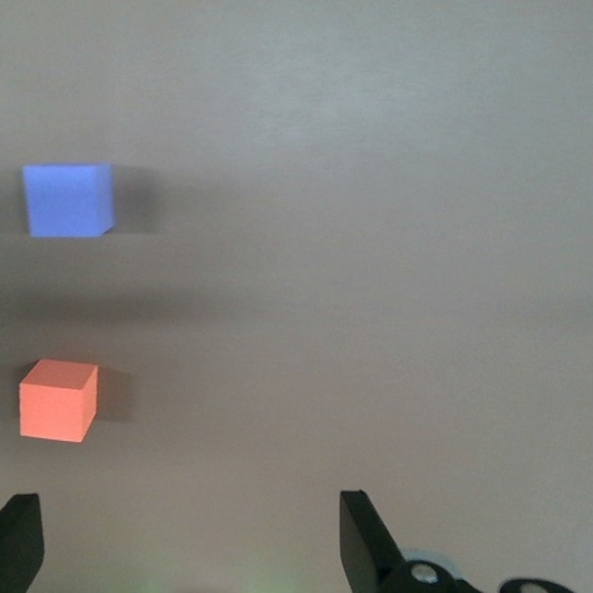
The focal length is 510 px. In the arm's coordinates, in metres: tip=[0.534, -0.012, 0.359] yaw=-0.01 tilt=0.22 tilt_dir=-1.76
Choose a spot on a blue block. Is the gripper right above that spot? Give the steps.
Blue block: pixel (68, 196)
Spot straight below the gripper: (224, 260)
Gap right in the image ≈ -0.128 m
Gap up in the image ≈ 0.070 m
Image right, in the arm's axes = (cos(yaw), sin(yaw)) = (cos(-0.01), sin(-0.01)) = (1.000, -0.010)
Image up, in the arm's axes = (-sin(yaw), cos(yaw)) = (0.010, 1.000)
Move = gap right × image right + gap up × image up = -0.128 × (1.000, -0.010) + 0.070 × (0.010, 1.000) = (-0.127, 0.071) m
Goal = tip + move = (0.534, -0.012) + (-0.127, 0.071) = (0.407, 0.059) m
Length of the move = √((-0.127)² + 0.071²) = 0.145 m
Lined up (within 0.02 m)? 0.145 ≥ 0.02, so no
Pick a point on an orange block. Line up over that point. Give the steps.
Orange block: pixel (59, 387)
Spot straight below the gripper: (224, 260)
Gap right in the image ≈ -0.160 m
Gap up in the image ≈ -0.113 m
Image right, in the arm's axes = (cos(yaw), sin(yaw)) = (cos(-0.01), sin(-0.01)) = (1.000, -0.010)
Image up, in the arm's axes = (-sin(yaw), cos(yaw)) = (0.010, 1.000)
Move = gap right × image right + gap up × image up = -0.160 × (1.000, -0.010) + (-0.113) × (0.010, 1.000) = (-0.161, -0.111) m
Goal = tip + move = (0.534, -0.012) + (-0.161, -0.111) = (0.373, -0.123) m
Length of the move = √((-0.161)² + (-0.111)²) = 0.196 m
Lined up before moving (within 0.02 m)? 0.196 ≥ 0.02, so no
